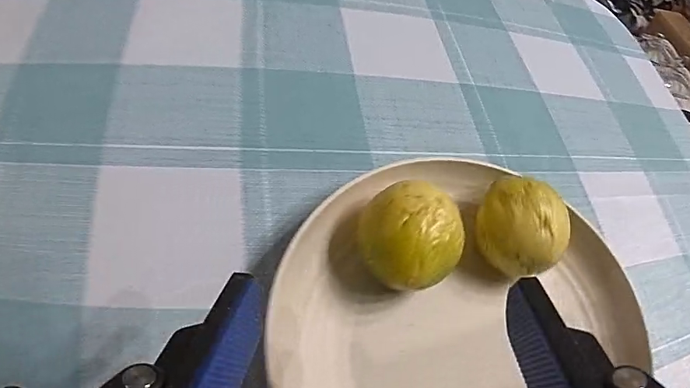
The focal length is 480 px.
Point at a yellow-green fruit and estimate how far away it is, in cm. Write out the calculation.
Location: (412, 237)
Edges: (394, 184), (428, 286)
Span in pixels = sqrt((428 - 394)**2 + (286 - 184)**2) = 108 px
Real span ~ 4.5 cm
Distance = focal length * real span / span in pixels = 480 * 4.5 / 108 = 20.0 cm
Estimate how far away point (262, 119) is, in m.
0.26
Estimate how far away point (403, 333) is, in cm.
20.9
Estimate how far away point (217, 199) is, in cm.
22.6
